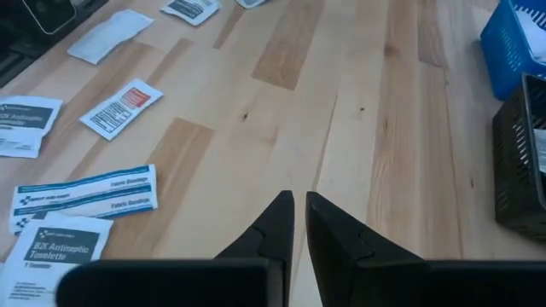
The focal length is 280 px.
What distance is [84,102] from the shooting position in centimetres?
23.4

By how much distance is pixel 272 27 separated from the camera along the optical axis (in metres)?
0.328

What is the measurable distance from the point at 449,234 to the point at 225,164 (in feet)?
0.611

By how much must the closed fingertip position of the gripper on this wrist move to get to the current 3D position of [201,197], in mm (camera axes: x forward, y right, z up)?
(95, -63, -13)

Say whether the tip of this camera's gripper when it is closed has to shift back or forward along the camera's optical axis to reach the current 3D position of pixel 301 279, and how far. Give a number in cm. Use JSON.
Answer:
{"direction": "forward", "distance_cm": 7.5}

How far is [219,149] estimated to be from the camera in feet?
0.750

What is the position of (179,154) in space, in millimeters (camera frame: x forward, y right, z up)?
(221, -75, 0)

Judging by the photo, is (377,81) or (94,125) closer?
(94,125)

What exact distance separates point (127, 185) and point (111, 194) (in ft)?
0.039

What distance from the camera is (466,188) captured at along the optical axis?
0.244 m

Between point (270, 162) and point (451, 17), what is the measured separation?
15.08 inches

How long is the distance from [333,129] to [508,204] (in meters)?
0.151

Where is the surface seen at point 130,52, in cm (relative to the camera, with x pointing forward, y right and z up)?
(27.3, -14.2, 10.2)

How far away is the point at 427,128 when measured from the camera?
277 mm

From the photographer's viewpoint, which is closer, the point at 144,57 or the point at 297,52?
the point at 144,57

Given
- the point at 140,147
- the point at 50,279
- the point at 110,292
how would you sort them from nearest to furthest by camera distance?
the point at 110,292 → the point at 50,279 → the point at 140,147

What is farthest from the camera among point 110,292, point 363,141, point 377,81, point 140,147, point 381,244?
point 377,81

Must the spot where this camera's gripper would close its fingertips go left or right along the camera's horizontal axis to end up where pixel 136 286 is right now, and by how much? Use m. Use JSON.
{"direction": "left", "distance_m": 0.028}

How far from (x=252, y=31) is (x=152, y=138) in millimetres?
176

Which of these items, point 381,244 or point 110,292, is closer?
point 110,292

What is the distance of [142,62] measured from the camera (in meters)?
0.268

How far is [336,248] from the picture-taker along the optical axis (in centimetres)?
6.9

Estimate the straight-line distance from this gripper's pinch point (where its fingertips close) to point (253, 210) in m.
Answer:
0.102

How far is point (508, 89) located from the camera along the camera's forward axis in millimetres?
303

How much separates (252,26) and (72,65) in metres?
0.188

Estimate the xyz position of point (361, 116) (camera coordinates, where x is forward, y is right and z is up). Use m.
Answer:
(0.273, 0.087, 0.038)

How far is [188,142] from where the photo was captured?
0.747ft
